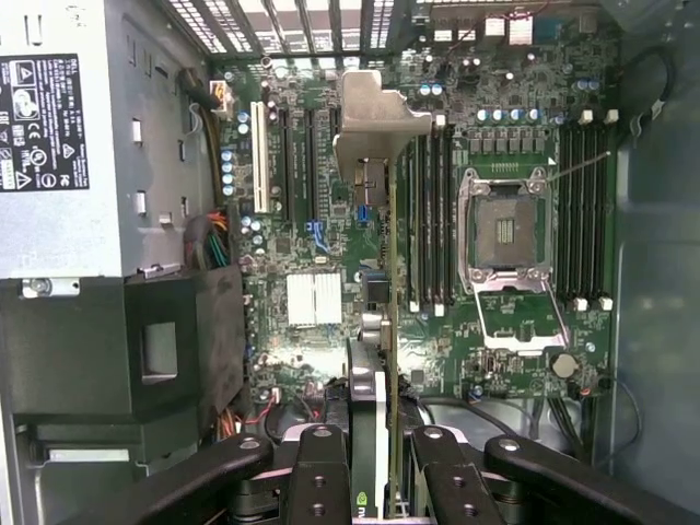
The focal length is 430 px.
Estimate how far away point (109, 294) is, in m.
0.214
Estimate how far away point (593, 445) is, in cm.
38.1
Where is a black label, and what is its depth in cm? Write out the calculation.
Position in the image: (67, 141)
Opposite edges: (39, 55), (45, 191)
Apparent size = sqrt((45 - 39)^2 + (191 - 55)^2) = 136 px
True size ≈ 6.4 cm
Depth = focal length * true size / apparent size = 430 * 6.4 / 136 = 20.2 cm
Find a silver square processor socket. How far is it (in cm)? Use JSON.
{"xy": [510, 223], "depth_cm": 35.1}
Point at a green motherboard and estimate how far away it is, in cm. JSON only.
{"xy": [311, 234], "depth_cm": 35.5}
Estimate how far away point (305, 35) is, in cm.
30.8
